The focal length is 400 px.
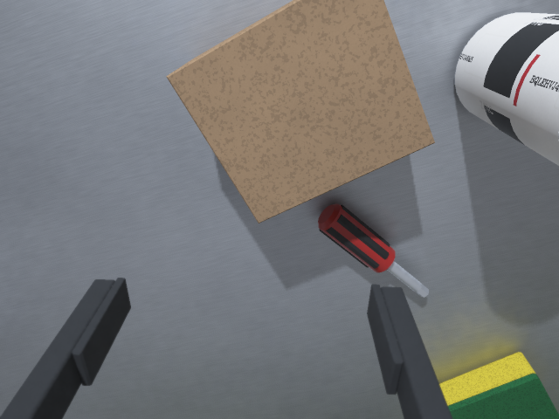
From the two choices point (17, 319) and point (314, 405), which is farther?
point (314, 405)

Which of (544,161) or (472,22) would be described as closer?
(472,22)

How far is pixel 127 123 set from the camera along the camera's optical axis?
11.17 inches

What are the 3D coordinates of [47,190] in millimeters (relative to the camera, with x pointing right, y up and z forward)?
(-178, 14, 309)

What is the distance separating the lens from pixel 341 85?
0.203 meters

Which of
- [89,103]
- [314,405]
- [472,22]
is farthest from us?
[314,405]

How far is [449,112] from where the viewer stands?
10.95 inches

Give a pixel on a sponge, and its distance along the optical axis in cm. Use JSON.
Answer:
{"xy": [499, 392], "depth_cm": 36.4}

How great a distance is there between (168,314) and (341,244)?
17.4cm

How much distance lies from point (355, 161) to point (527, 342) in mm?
290

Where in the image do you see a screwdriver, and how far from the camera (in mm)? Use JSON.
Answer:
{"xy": [364, 244], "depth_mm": 301}

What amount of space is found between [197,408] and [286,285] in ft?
0.622

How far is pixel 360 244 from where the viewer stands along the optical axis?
0.300 m

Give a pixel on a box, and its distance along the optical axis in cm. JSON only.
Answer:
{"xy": [305, 101], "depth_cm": 20.7}

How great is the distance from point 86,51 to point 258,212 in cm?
15.6

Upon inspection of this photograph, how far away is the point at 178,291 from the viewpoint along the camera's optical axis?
353mm

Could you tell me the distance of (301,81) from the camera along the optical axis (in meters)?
0.203

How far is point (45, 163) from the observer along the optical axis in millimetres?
298

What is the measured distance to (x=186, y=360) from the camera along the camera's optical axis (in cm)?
39.2

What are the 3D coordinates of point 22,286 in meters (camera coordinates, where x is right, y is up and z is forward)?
(-0.225, -0.068, 0.352)
